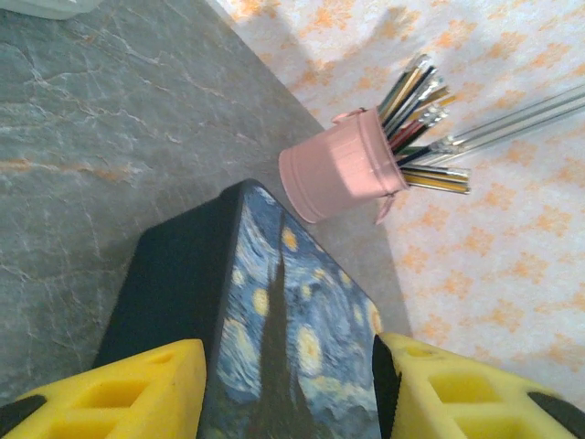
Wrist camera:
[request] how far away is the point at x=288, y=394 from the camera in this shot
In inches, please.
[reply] 5.5 inches
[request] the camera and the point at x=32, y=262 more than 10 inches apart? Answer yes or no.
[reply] no
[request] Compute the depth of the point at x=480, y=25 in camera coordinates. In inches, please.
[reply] 19.3 inches
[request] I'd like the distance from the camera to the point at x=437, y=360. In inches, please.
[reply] 2.9 inches
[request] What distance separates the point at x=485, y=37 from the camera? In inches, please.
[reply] 20.1 inches
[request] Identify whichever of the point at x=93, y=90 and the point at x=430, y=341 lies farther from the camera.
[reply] the point at x=430, y=341
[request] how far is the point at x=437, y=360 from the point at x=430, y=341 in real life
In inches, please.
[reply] 27.0 inches
